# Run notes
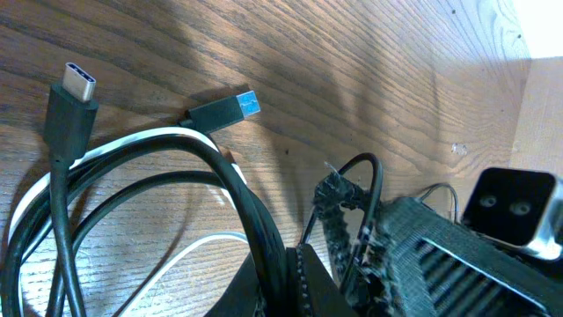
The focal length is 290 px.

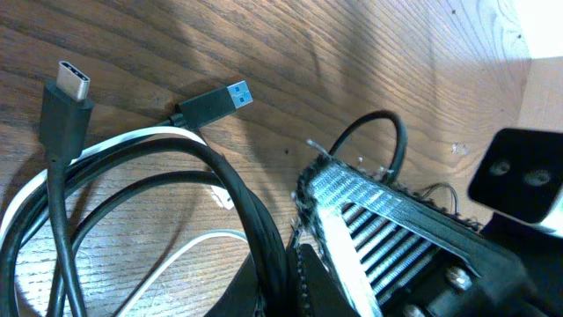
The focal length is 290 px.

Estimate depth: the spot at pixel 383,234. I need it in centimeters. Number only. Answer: 11.0
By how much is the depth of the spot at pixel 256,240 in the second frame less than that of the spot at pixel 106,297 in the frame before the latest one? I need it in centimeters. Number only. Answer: 5.3
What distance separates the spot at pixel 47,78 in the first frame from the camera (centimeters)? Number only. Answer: 10.5
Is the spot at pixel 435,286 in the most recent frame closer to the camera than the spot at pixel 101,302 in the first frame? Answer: Yes.
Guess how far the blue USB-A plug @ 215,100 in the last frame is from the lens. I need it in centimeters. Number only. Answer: 14.8
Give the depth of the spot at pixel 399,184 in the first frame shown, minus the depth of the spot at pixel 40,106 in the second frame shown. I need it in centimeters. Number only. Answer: 22.6
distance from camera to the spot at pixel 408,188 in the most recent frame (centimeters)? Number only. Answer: 35.0
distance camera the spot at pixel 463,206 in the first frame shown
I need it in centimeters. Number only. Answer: 54.7
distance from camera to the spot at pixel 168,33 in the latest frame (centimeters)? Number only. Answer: 13.1
